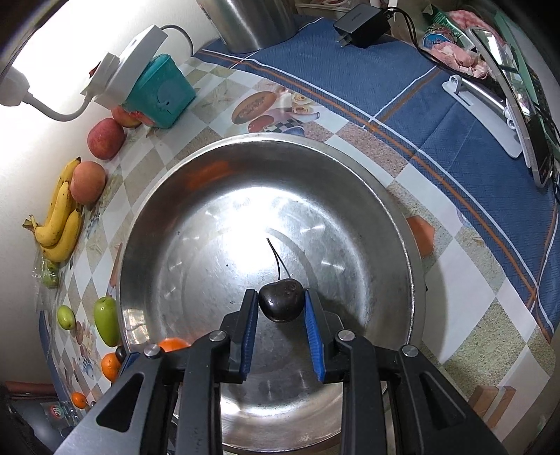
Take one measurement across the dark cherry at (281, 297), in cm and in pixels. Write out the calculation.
Real span ≈ 2.5 cm
Edges: (275, 282), (292, 321)
Apparent span = √((292 - 275)² + (321 - 282)²) = 43 px
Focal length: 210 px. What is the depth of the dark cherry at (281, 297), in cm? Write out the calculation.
Depth = focal length · real span / apparent span = 210 · 2.5 / 43 = 12.2 cm
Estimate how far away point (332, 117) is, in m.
0.163
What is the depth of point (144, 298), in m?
0.168
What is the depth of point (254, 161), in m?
0.152
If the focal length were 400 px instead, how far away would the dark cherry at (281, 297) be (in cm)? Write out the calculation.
Depth = focal length · real span / apparent span = 400 · 2.5 / 43 = 23.3 cm
